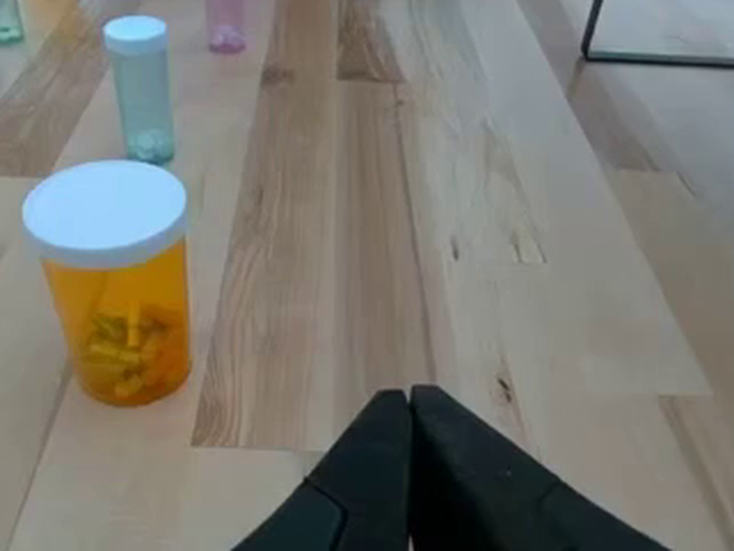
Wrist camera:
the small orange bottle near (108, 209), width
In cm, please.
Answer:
Looks like 3.8 cm.
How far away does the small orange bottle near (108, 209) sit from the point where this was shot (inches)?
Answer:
It's about 8.1 in away.
